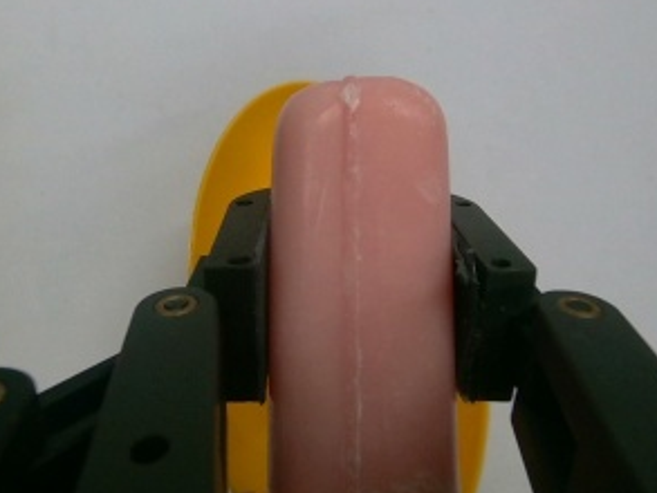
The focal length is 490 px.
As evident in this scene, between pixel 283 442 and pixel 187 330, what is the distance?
0.025 metres

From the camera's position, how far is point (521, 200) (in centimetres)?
19.5

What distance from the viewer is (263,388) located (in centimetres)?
8.4

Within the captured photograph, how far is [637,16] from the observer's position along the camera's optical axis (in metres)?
0.230

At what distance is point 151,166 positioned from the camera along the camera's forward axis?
0.187 m

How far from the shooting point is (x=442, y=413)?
76 millimetres

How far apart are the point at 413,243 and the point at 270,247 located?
2.6cm

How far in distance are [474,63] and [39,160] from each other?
18.4cm

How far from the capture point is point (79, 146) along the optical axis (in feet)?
0.614

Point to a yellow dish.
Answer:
(218, 198)

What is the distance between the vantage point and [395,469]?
0.239 ft

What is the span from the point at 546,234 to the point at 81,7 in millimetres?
216

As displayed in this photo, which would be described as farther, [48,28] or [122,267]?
[48,28]

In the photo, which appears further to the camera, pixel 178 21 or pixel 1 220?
pixel 178 21

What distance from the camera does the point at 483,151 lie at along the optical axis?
0.201 meters

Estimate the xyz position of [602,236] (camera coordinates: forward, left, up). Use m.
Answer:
(0.194, -0.108, 0.004)

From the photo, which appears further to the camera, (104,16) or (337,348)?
(104,16)

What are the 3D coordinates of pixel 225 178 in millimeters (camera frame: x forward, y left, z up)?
(134, 29, 19)
